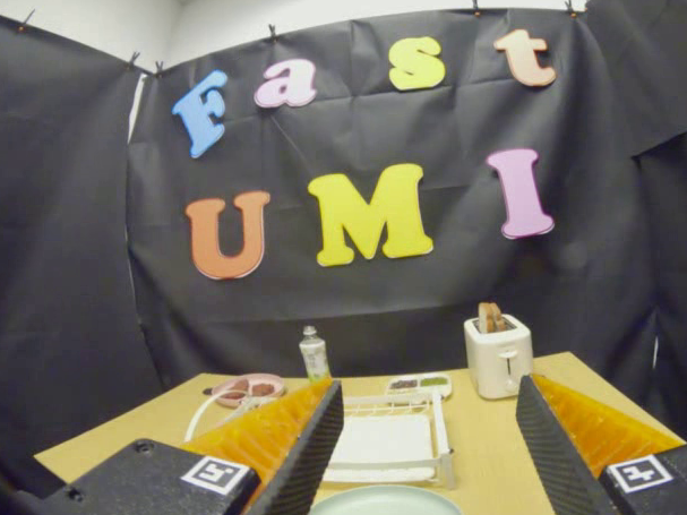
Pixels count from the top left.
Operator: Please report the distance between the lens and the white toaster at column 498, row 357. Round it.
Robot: 26in
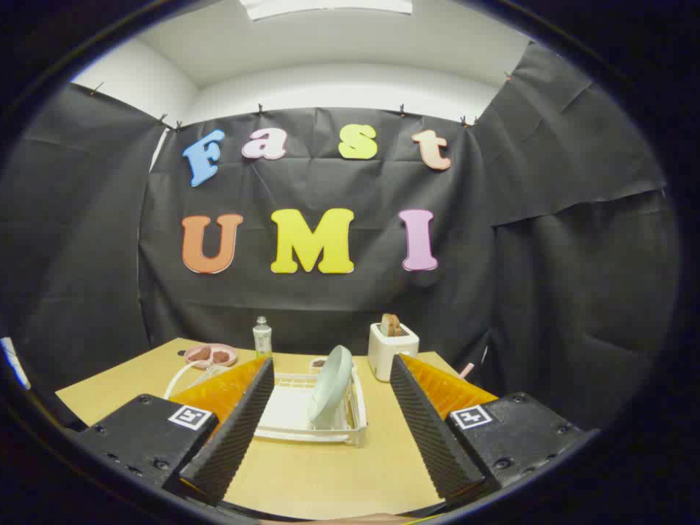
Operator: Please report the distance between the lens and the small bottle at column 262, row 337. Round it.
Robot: 27in
